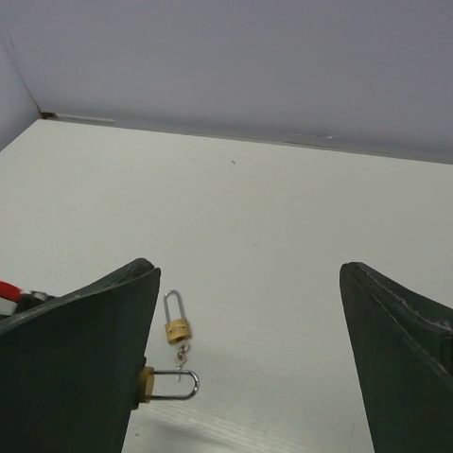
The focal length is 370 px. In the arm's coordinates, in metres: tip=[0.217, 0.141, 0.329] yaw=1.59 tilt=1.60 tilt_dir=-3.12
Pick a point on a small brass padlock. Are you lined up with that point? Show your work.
Small brass padlock: pixel (177, 329)
Where the gripper would land if lowered straight down: (274, 445)
Error right in the picture ≈ -0.122 m
Error up in the picture ≈ 0.130 m
Picture right, in the arm's axes = (cos(yaw), sin(yaw)) = (cos(1.59), sin(1.59)) = (-0.019, 1.000)
Picture up, in the arm's axes = (-sin(yaw), cos(yaw)) = (-1.000, -0.019)
Move = error right * picture right + error up * picture up = -0.122 * (-0.019, 1.000) + 0.130 * (-1.000, -0.019) = (-0.128, -0.124) m
New position = tip + move = (0.217, 0.141) + (-0.128, -0.124) = (0.089, 0.017) m
Distance to move = sqrt((-0.128)^2 + (-0.124)^2) = 0.178 m
Lined up (within 0.02 m)? 0.178 >= 0.02, so no
